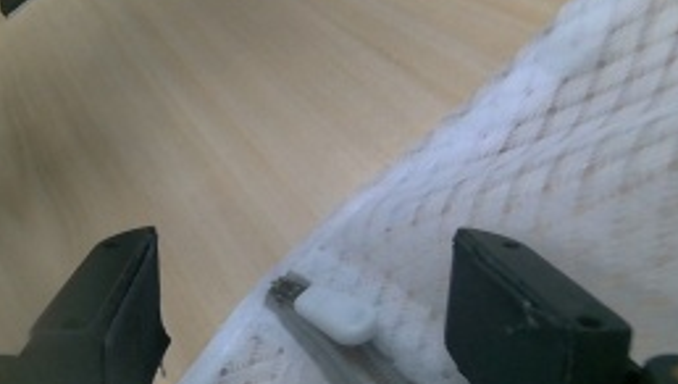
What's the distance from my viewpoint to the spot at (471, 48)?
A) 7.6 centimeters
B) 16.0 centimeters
B) 16.0 centimeters

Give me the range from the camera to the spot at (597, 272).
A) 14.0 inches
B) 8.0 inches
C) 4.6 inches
C) 4.6 inches

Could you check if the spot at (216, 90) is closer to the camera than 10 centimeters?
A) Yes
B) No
B) No

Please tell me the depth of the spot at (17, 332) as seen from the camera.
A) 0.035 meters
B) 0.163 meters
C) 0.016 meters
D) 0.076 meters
B) 0.163 meters

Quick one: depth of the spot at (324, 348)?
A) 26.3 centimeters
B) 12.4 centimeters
B) 12.4 centimeters

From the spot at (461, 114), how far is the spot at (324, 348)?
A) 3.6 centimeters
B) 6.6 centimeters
B) 6.6 centimeters

